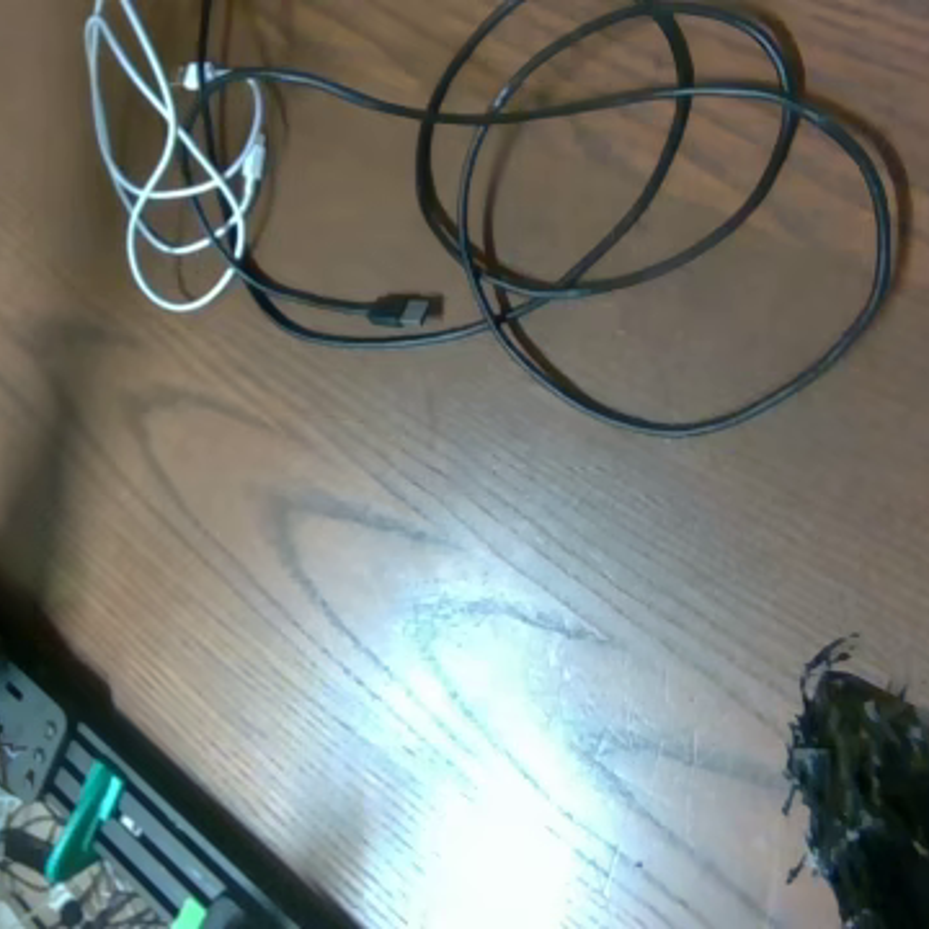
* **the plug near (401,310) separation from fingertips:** 32.8 centimeters
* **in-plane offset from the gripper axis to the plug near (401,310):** right by 2.0 centimeters / down by 3.1 centimeters
